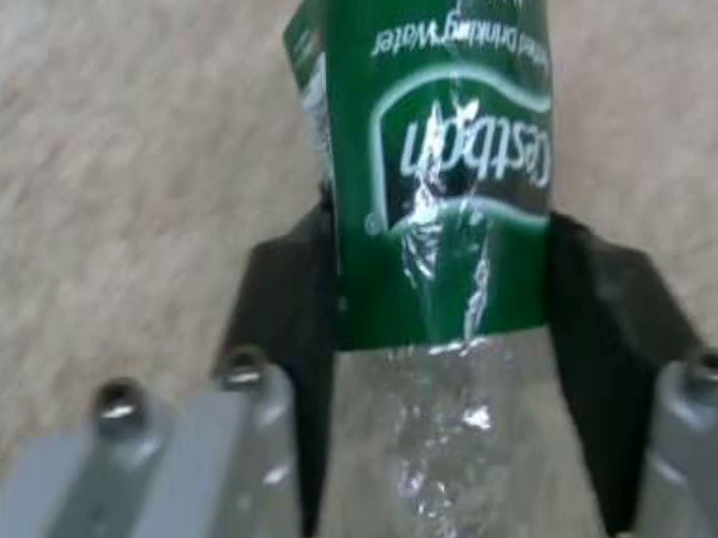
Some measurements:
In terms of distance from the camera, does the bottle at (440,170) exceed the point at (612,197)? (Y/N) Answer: N
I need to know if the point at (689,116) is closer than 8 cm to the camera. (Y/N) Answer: N
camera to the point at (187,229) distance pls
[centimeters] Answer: around 18.7 cm
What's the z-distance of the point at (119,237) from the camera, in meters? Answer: around 0.188 m
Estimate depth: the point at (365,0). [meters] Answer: around 0.115 m
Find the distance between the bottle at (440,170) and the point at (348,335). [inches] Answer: around 1.2 in
